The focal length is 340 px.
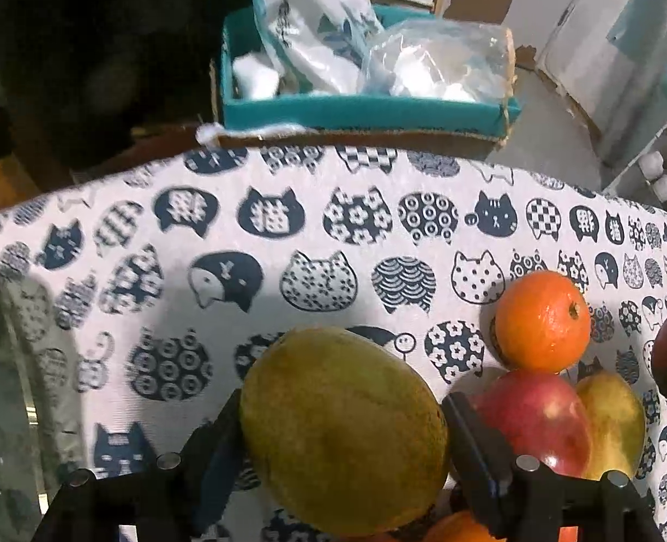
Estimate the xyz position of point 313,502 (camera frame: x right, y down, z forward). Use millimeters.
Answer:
(-6, 58, 70)

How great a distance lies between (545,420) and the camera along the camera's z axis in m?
0.113

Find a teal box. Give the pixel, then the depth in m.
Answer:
(365,111), 0.308 m

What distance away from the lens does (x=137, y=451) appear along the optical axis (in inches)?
4.58

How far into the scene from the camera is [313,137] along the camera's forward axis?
0.325 metres

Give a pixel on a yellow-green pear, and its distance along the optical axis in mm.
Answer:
[616, 420], 119 mm

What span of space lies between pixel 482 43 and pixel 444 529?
0.433 meters

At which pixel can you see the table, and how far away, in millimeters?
[294,278], 180 millimeters

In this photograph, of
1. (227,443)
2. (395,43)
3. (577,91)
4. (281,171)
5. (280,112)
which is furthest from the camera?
(577,91)

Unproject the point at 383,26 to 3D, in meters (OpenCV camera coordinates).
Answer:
(0.074, -0.399, 0.433)

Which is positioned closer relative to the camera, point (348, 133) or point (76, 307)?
point (76, 307)

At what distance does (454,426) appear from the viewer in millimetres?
84

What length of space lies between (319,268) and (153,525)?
0.153 meters

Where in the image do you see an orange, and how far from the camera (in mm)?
[542,321], 149 mm

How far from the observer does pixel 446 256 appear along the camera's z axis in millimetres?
205

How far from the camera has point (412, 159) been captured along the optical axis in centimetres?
21.3

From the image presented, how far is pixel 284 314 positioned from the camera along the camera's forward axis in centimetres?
17.0

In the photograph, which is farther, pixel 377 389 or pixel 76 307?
pixel 76 307

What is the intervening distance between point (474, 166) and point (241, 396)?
0.711ft

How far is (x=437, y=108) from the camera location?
0.318 metres

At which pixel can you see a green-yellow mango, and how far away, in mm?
[343,430], 73 mm

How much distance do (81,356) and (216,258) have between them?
0.095 meters
